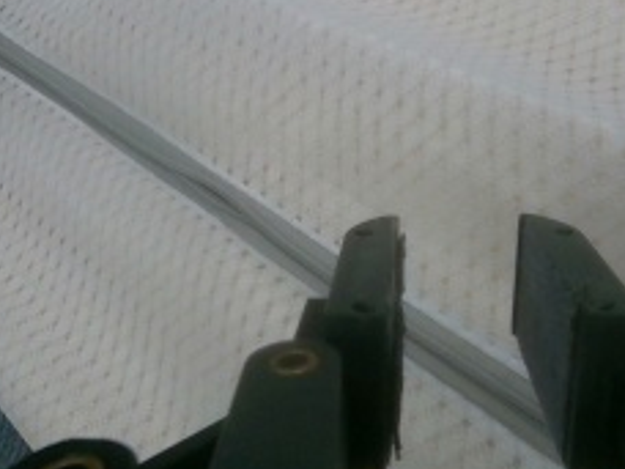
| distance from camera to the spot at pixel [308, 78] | 7.7 inches. |
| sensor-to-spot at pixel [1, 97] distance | 9.9 inches. |
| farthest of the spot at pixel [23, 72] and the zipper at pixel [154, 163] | The spot at pixel [23, 72]. |
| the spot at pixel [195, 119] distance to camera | 8.5 inches. |
